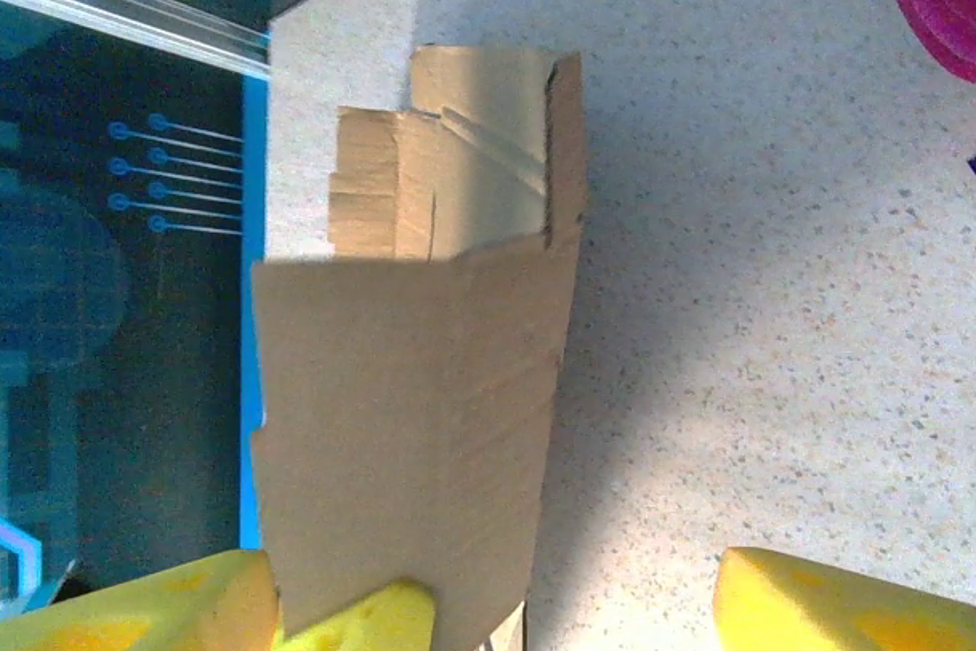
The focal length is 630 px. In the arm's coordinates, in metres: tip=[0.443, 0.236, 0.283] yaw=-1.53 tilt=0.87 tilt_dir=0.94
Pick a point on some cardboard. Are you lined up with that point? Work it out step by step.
Cardboard: pixel (412, 348)
Where the gripper would land if lowered straight down: (887, 434)
Error right in the picture ≈ -0.060 m
Error up in the picture ≈ 0.037 m
Picture right, in the arm's axes = (cos(yaw), sin(yaw)) = (cos(-1.53), sin(-1.53)) = (0.041, -0.999)
Picture up, in the arm's axes = (-sin(yaw), cos(yaw)) = (0.999, 0.041)
Move = error right × picture right + error up × picture up = -0.060 × (0.041, -0.999) + 0.037 × (0.999, 0.041) = (0.035, 0.061) m
Goal = tip + move = (0.443, 0.236) + (0.035, 0.061) = (0.478, 0.297) m
Distance to move = √(0.035² + 0.061²) = 0.070 m
Lined up (within 0.02 m)? 0.070 ≥ 0.02, so no
